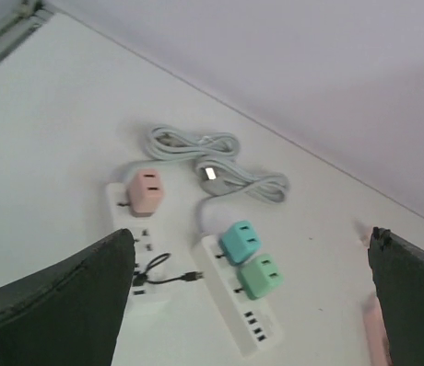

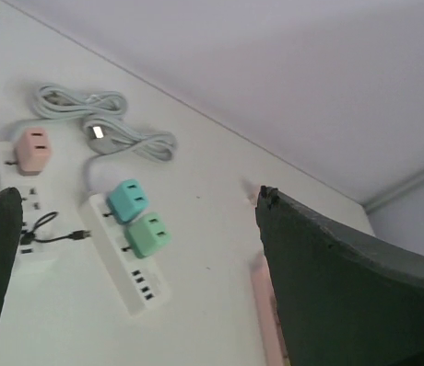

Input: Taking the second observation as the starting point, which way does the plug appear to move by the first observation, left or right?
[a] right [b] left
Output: [a] right
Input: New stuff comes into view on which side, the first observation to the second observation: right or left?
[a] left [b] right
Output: [b] right
